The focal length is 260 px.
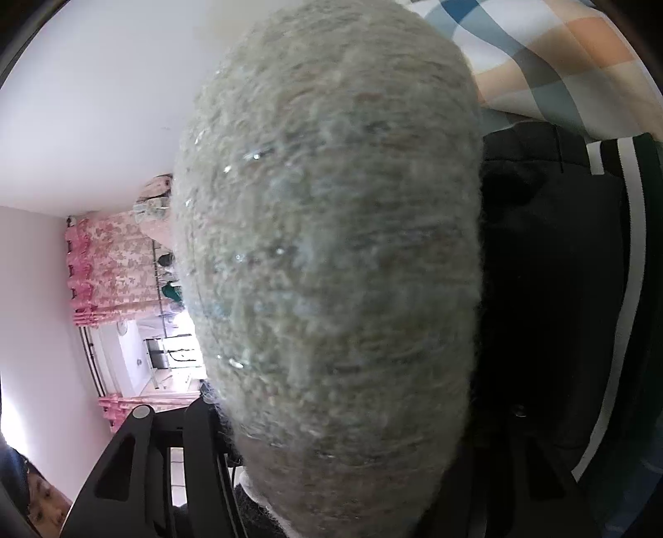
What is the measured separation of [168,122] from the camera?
0.64m

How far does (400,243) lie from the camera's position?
50 mm

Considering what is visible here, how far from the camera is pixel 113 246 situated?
4.778ft

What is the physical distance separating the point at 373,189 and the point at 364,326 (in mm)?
28

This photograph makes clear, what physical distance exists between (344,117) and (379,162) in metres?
0.01

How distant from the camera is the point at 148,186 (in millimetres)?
1161

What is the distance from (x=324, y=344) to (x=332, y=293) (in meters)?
0.01

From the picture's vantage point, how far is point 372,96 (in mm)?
47

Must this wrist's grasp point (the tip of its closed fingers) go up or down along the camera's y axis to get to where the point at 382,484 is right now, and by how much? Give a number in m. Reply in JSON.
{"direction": "down", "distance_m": 0.026}

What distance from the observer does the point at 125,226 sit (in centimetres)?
148.7

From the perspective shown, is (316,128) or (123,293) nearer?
(316,128)

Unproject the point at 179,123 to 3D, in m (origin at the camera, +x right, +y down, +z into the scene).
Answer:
(-0.544, -0.579, 0.677)

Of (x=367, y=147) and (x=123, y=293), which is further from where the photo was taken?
(x=123, y=293)

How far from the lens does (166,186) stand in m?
1.18

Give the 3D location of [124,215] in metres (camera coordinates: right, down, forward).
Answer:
(-1.605, -0.528, 1.477)

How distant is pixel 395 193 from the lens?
0.05 metres

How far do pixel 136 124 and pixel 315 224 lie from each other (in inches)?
39.86

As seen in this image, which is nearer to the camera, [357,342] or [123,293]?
[357,342]

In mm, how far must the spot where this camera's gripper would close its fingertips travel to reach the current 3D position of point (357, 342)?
80

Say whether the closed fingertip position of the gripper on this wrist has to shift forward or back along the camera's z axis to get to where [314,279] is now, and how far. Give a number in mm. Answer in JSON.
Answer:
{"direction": "back", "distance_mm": 78}

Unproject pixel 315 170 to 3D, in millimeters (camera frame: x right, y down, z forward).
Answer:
(-3, -23, 49)

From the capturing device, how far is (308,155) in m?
0.05

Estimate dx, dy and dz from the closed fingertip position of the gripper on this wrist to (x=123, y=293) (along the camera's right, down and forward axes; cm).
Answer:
(-158.6, 5.2, 137.3)
